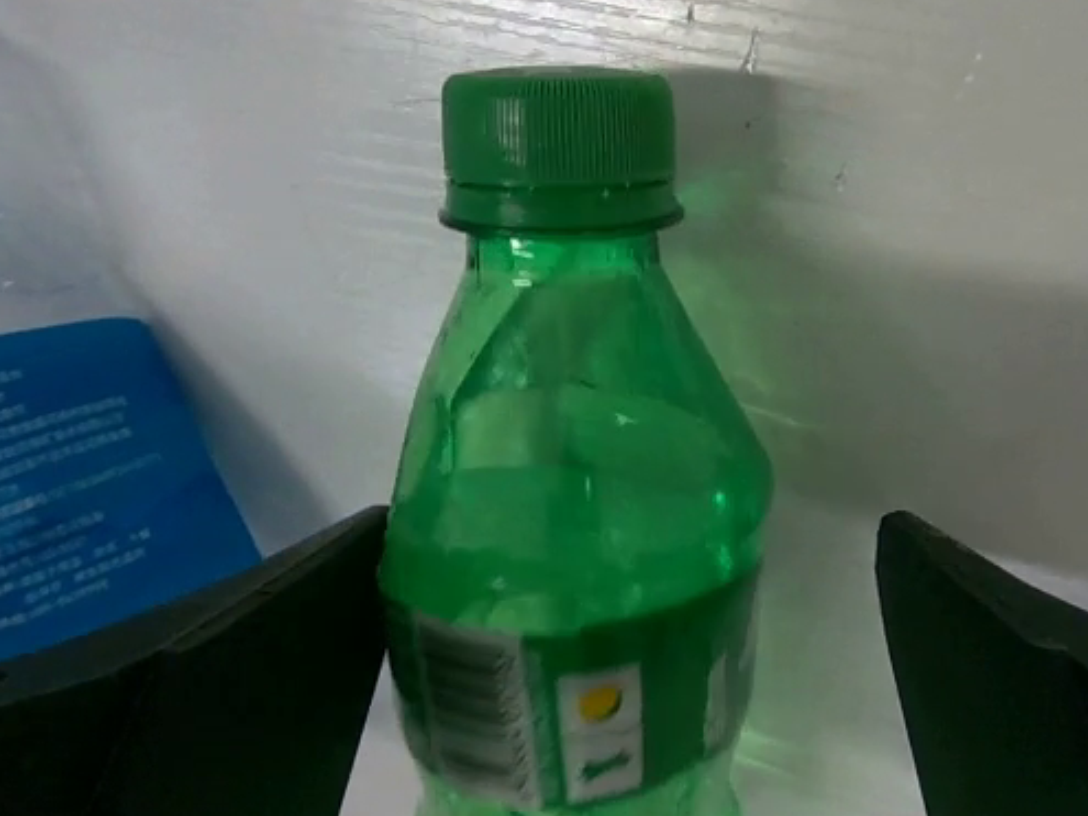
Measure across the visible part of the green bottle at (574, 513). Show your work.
Physical span ≈ 5.2 cm
Edges: (392, 498), (762, 529)
Span in pixels = sqrt((762 - 392)^2 + (529 - 498)^2) = 371 px
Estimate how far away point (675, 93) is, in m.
0.134
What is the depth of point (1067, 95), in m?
0.118
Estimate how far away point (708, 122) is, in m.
0.135
